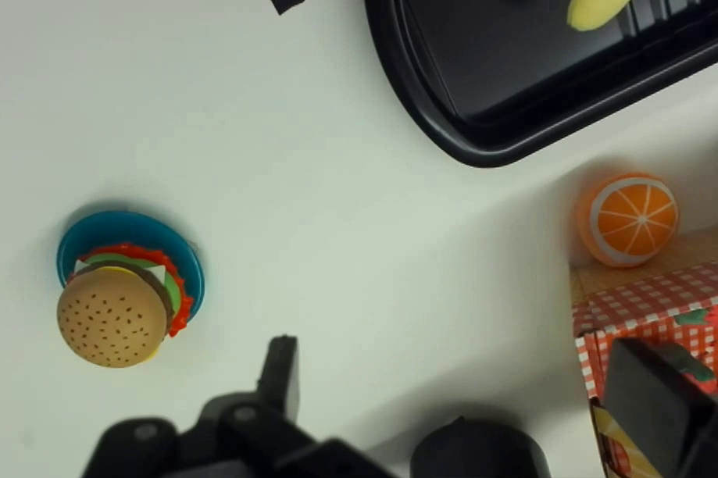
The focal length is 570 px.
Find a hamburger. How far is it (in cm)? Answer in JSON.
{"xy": [126, 301], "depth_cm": 34.1}
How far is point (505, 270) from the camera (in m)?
0.40
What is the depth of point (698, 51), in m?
0.31
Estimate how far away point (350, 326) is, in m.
0.42
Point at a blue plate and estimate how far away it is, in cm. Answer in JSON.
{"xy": [112, 227], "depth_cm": 37.0}
